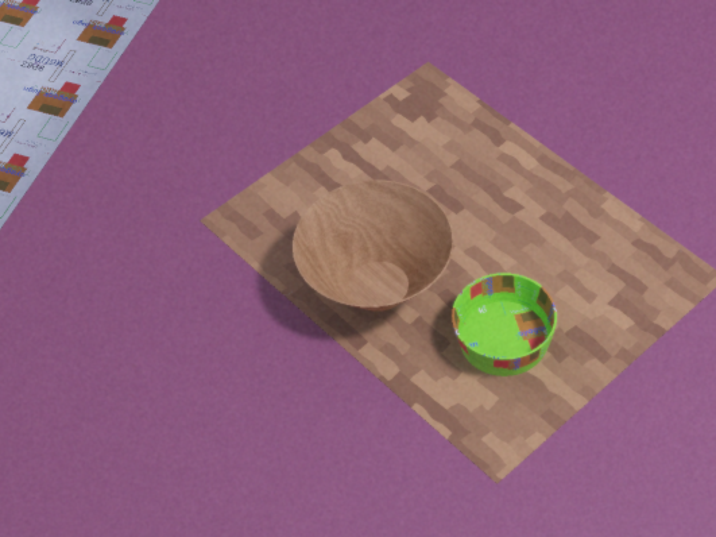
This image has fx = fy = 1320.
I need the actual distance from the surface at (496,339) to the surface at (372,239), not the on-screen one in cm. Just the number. 11
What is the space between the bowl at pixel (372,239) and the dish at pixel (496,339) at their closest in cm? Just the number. 2
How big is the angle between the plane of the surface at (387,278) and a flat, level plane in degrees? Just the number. 0
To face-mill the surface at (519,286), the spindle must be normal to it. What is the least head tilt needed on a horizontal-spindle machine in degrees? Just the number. 9
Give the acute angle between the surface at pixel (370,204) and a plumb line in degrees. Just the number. 33
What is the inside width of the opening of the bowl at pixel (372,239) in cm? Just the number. 10
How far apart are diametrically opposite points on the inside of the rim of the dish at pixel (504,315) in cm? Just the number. 6
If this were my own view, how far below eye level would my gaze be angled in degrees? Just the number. 52
